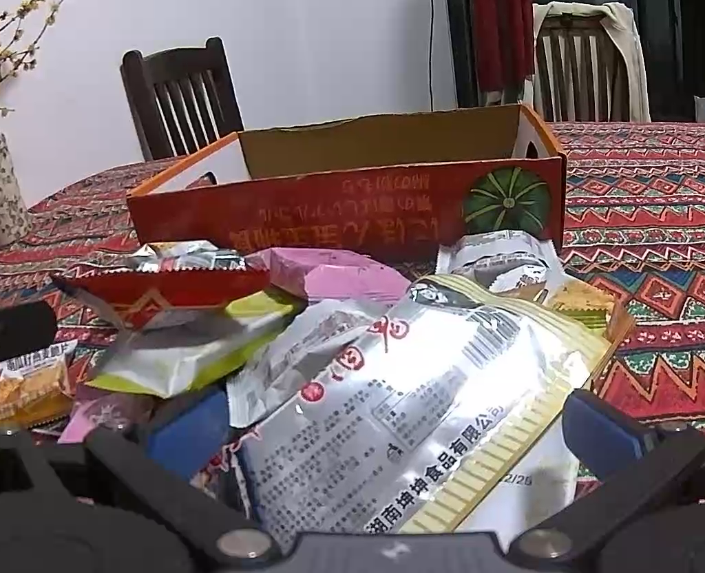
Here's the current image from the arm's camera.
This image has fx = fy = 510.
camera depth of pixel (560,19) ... 1424 millimeters
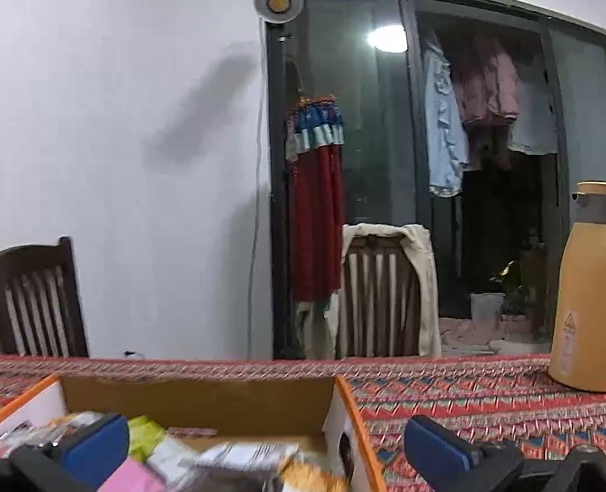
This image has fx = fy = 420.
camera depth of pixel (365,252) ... 1656 millimeters
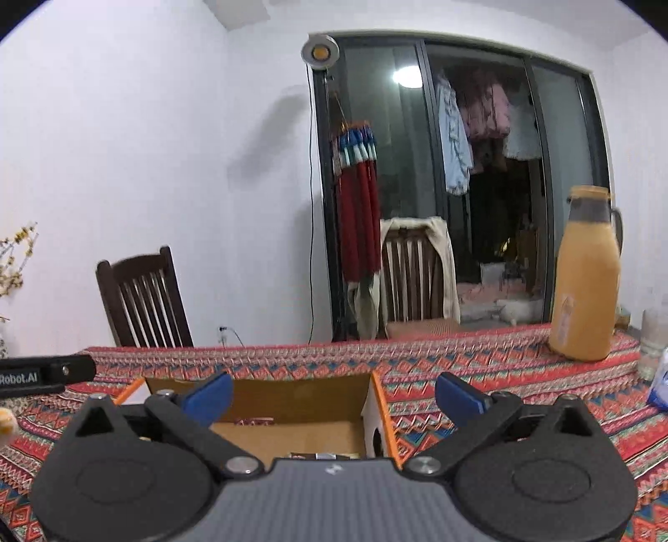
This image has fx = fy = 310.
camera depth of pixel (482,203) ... 3147 millimeters
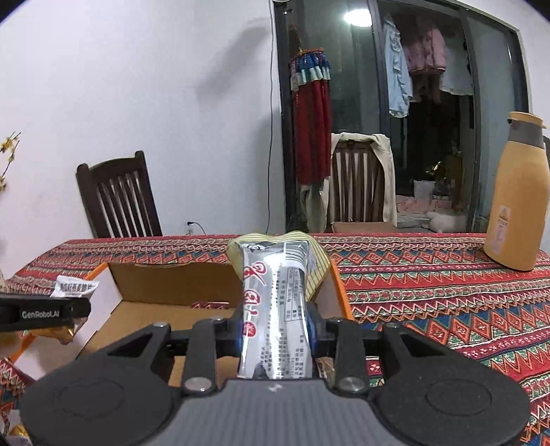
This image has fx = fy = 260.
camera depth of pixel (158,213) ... 1261 millimeters
